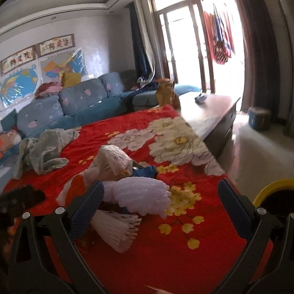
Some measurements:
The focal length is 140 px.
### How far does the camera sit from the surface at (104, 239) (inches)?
Close to 6.2 in.

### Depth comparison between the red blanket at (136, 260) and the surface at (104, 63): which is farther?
I'd go with the surface at (104, 63).

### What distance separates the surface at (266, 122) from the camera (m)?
1.237 m from the camera.

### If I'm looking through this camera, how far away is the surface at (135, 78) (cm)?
291.4 cm or so.

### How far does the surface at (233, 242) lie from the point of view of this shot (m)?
Around 0.129 m.

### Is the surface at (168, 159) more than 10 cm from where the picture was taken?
yes

